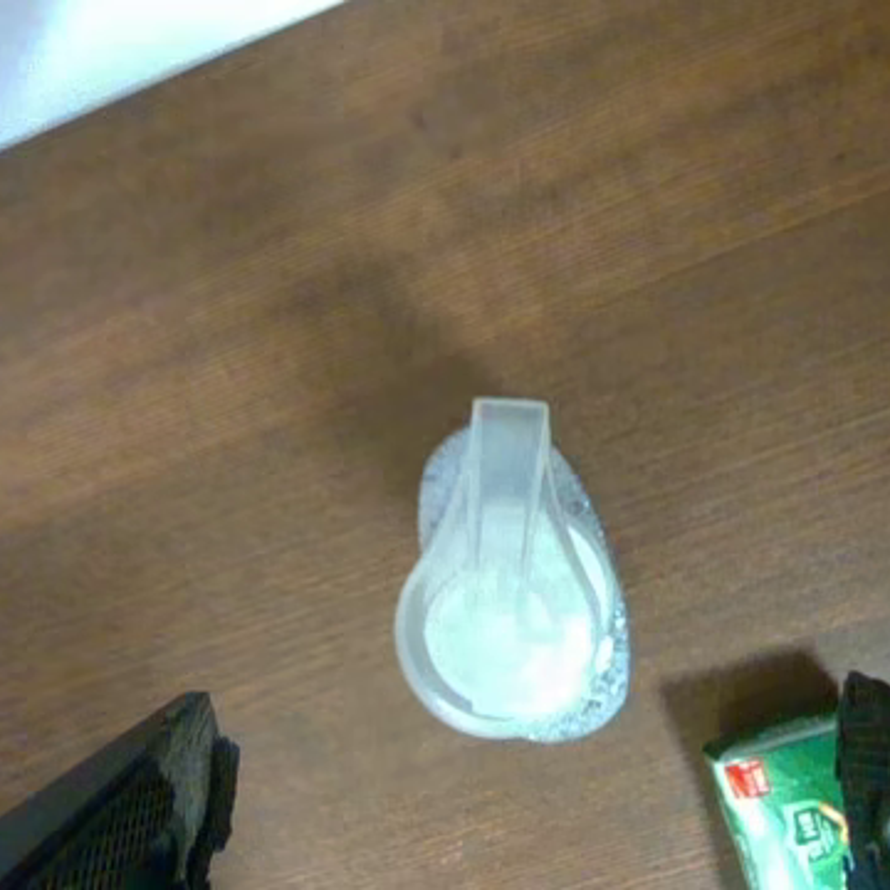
left-right and up-down from the tool axis to the green soap packet = right: 4 inches and down: 5 inches
axial distance tip to the green soap packet = 5 inches
